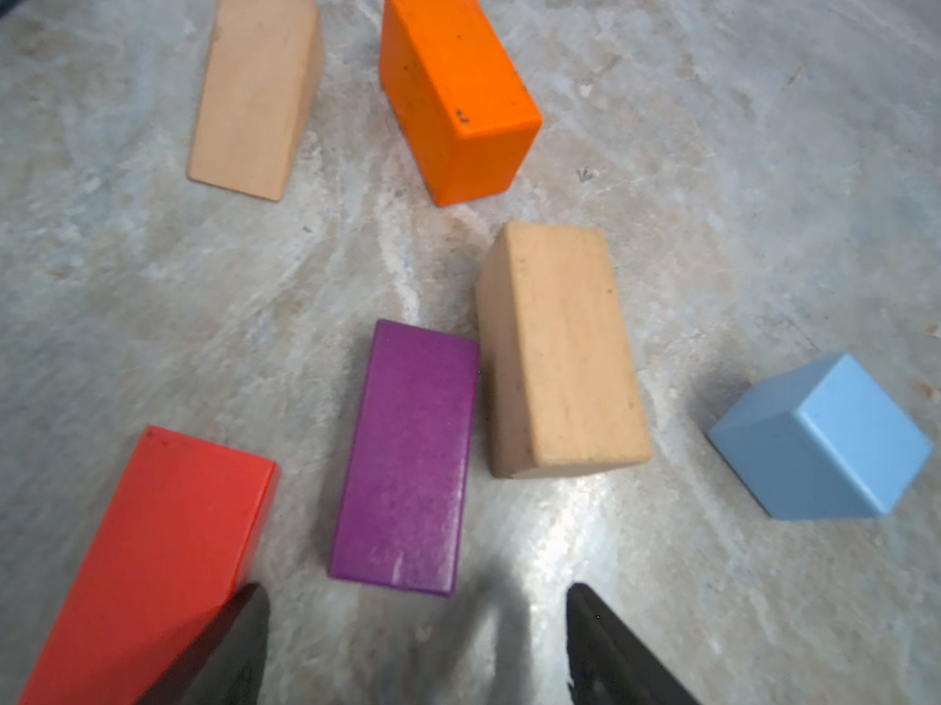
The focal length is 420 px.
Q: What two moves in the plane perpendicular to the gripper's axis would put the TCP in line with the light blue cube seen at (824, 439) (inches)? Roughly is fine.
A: Right: 4 in / up: 1 in.
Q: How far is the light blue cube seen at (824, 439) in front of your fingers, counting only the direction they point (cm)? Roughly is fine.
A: 2 cm.
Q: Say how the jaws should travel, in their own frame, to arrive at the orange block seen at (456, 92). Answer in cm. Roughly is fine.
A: Right: 1 cm / up: 10 cm / forward: 8 cm.
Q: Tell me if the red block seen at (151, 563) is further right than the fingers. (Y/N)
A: N.
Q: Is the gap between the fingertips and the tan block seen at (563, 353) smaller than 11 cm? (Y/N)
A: Y.
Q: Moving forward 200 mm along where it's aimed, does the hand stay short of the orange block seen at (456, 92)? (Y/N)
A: N.
